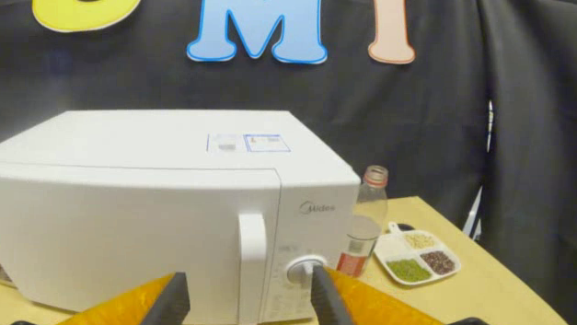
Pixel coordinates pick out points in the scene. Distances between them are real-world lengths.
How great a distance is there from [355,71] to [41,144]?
0.81 m

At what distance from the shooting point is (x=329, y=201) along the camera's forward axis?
0.26 metres

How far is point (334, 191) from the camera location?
0.26 m

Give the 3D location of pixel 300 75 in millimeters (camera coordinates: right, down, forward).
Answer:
(38, -272, 787)

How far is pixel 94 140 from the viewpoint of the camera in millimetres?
295

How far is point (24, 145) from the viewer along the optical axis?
24.7 cm

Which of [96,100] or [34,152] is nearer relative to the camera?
[34,152]

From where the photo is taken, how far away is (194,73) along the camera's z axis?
68.1cm

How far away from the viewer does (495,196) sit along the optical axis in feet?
2.63

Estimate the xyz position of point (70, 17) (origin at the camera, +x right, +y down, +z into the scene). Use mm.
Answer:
(-519, -399, 480)

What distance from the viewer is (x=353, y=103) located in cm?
84.1

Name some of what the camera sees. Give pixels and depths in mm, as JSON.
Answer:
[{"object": "white microwave", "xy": [138, 221], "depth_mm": 230}, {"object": "bottle", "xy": [371, 198], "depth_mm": 364}, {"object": "small jar", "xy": [355, 247], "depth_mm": 385}]

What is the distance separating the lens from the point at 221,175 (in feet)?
0.82

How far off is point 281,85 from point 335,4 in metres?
0.33

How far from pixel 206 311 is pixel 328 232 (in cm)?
18.5

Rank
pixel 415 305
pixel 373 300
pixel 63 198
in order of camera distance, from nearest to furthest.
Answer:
pixel 373 300, pixel 63 198, pixel 415 305

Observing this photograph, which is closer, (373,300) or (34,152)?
(373,300)

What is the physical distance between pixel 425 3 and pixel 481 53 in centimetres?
29.7
